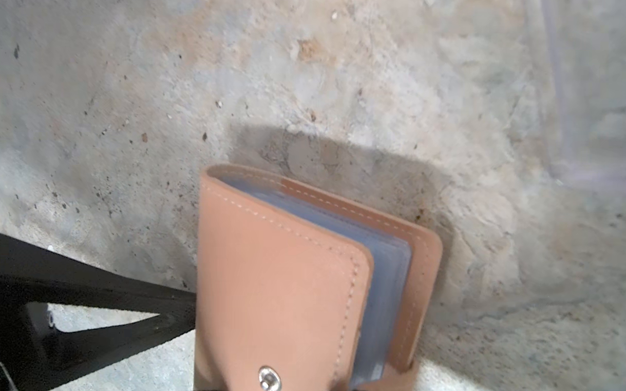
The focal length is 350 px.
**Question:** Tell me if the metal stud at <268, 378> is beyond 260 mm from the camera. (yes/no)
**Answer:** no

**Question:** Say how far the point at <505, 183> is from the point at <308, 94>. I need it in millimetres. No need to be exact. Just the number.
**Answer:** 66

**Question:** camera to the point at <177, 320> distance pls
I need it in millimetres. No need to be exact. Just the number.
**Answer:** 153

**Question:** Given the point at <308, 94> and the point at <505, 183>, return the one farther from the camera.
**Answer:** point at <308, 94>

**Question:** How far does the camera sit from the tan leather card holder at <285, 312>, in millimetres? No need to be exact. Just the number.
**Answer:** 102

